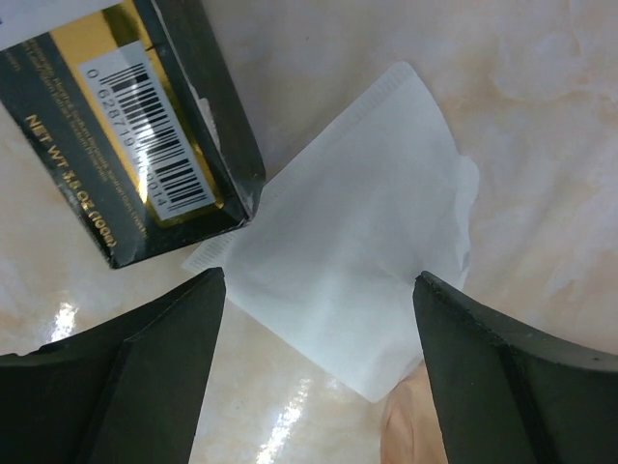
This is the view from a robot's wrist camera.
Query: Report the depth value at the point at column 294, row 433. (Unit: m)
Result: Approximately 0.203 meters.
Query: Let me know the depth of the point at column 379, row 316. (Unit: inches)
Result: Approximately 6.5 inches.
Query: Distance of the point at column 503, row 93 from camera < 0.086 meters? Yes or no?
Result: No.
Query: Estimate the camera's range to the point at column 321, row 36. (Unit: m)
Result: Approximately 0.126 meters.
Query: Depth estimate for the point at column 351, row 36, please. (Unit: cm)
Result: Approximately 12.6 centimeters.
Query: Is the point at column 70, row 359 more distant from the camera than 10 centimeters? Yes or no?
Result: No.
